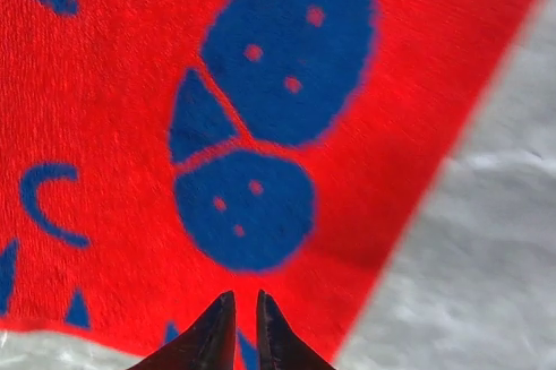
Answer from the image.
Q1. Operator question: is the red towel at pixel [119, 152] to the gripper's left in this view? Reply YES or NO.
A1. YES

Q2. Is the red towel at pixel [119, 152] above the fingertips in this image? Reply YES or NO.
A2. YES

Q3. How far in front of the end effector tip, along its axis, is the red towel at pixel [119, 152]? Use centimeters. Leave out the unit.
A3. 5.4

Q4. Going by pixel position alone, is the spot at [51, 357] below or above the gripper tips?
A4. below

